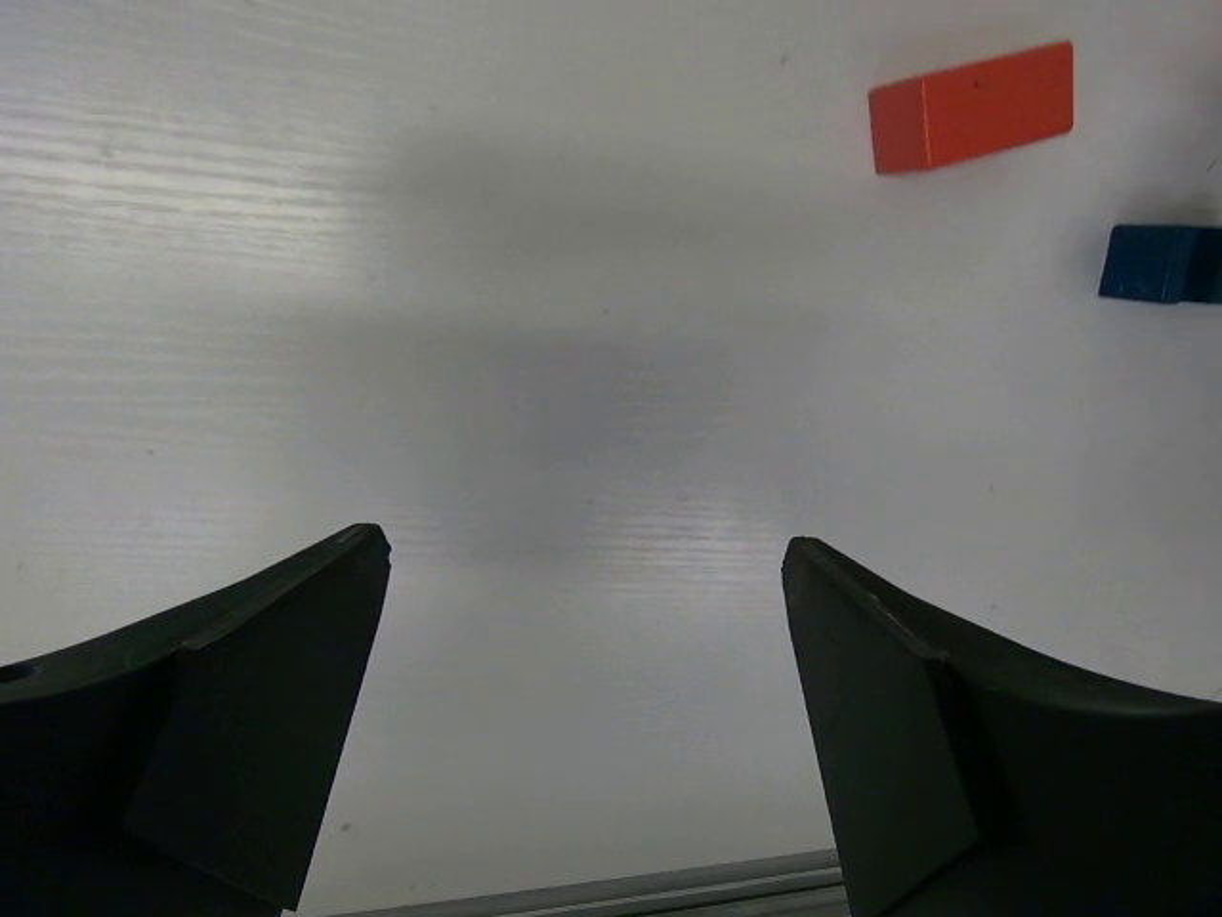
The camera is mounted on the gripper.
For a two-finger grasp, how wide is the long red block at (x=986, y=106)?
It's about 0.029 meters across.
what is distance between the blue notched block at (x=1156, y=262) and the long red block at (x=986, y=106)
That's roughly 0.110 meters.
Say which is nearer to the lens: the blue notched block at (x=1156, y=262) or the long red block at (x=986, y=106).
The long red block is closer.
